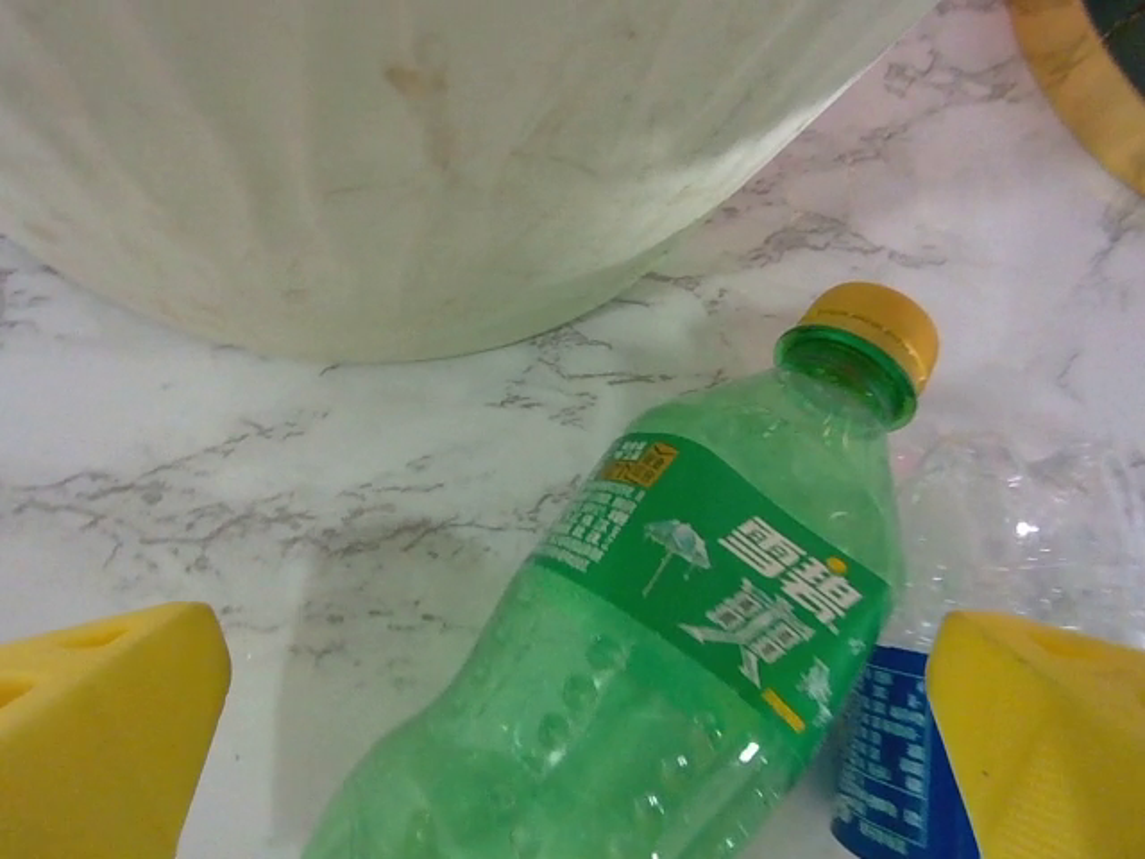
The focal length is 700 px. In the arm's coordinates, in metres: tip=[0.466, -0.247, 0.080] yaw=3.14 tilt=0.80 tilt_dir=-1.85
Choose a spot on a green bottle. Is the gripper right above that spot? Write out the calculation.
Green bottle: at (662, 670)
Spot straight below the gripper: (561, 641)
Offset right in the image ≈ 0.014 m
Offset up in the image ≈ -0.004 m
Image right, in the arm's axes = (cos(yaw), sin(yaw)) = (cos(3.14), sin(3.14)) = (-1.000, 0.002)
Image up, in the arm's axes = (-sin(yaw), cos(yaw)) = (-0.002, -1.000)
Move = offset right × image right + offset up × image up = 0.014 × (-1.000, 0.002) + (-0.004) × (-0.002, -1.000) = (-0.014, 0.004) m
New position = tip + move = (0.466, -0.247) + (-0.014, 0.004) = (0.452, -0.243) m
Length of the move = √((-0.014)² + 0.004²) = 0.015 m
Lined up (within 0.02 m)? 0.015 < 0.02, so yes
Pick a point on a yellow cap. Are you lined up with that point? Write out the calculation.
Yellow cap: at (868, 312)
Spot straight below the gripper: (561, 641)
Offset right in the image ≈ 0.068 m
Offset up in the image ≈ 0.064 m
Image right, in the arm's axes = (cos(yaw), sin(yaw)) = (cos(3.14), sin(3.14)) = (-1.000, 0.002)
Image up, in the arm's axes = (-sin(yaw), cos(yaw)) = (-0.002, -1.000)
Move = offset right × image right + offset up × image up = 0.068 × (-1.000, 0.002) + 0.064 × (-0.002, -1.000) = (-0.068, -0.064) m
New position = tip + move = (0.466, -0.247) + (-0.068, -0.064) = (0.398, -0.311) m
Length of the move = √((-0.068)² + (-0.064)²) = 0.093 m
Lined up (within 0.02 m)? 0.093 ≥ 0.02, so no
